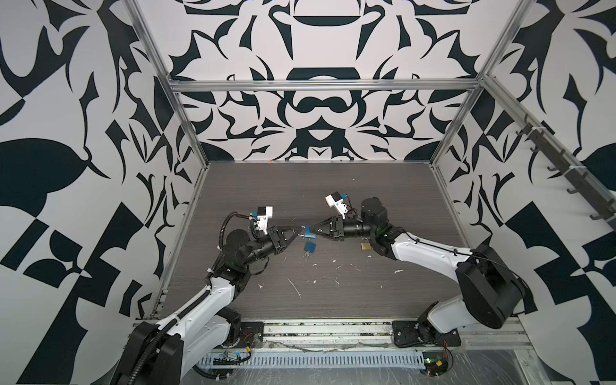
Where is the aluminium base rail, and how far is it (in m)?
(278, 335), 0.766 m
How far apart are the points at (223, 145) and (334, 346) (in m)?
0.972
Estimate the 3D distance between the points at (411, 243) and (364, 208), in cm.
14.4
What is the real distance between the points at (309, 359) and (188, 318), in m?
0.424
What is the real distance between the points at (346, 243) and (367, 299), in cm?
21.3
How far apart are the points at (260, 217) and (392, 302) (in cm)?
53.2
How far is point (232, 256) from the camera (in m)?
0.595
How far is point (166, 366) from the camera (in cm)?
40.1
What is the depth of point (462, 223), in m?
1.078
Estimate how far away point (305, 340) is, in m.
0.750
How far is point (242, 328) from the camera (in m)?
0.760
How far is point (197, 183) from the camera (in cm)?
122.6
